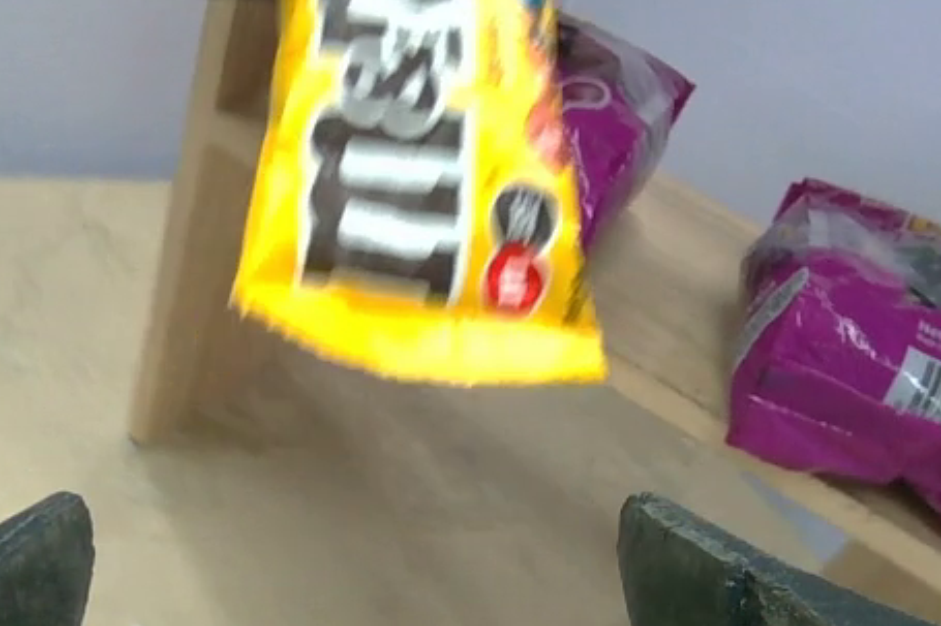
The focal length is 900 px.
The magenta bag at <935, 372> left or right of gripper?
Right
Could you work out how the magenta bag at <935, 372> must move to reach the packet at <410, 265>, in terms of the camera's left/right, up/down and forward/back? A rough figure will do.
Left by 173 mm, up by 9 mm, back by 139 mm
